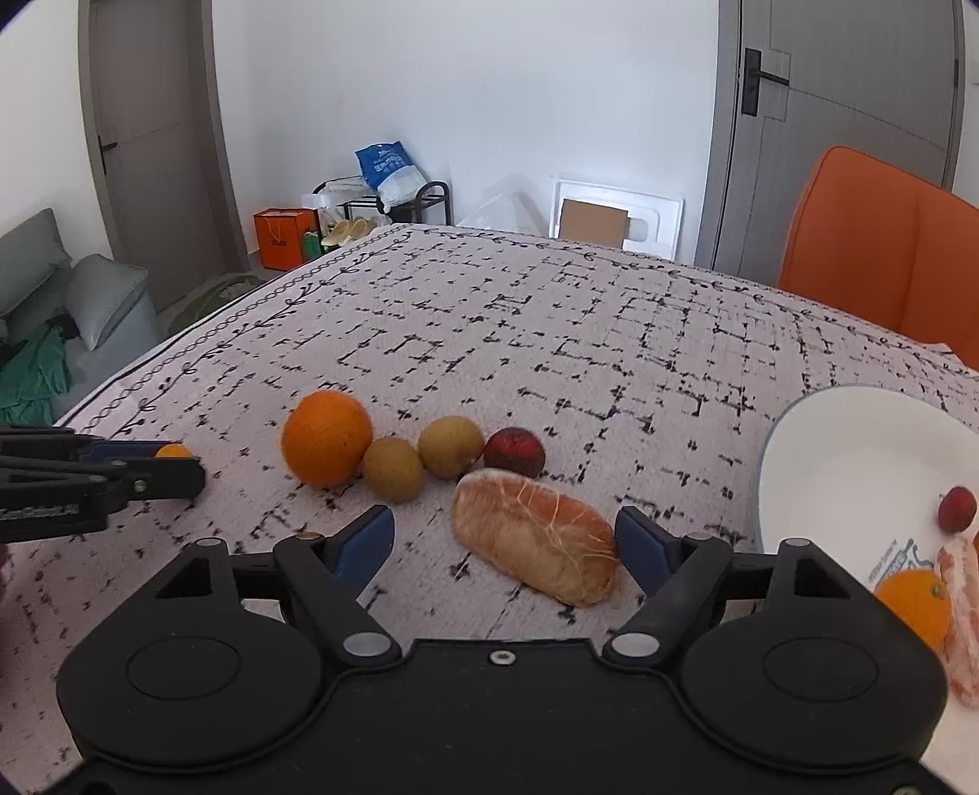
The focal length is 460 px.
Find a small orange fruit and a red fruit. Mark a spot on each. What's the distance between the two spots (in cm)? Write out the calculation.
Small orange fruit: pixel (171, 451), depth ≈ 17.6 cm
Red fruit: pixel (511, 448), depth ≈ 18.9 cm
Difference across the image ≈ 16.2 cm
Depth difference = 18.9 − 17.6 = 1.3 cm
Total distance = √(difference across the image² + depth difference²) = √(16.2² + 1.3²) = 16.3 cm
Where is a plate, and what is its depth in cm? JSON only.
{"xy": [858, 465], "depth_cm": 17.0}
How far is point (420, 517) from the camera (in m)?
0.180
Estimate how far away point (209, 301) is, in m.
2.048
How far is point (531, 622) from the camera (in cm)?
14.4
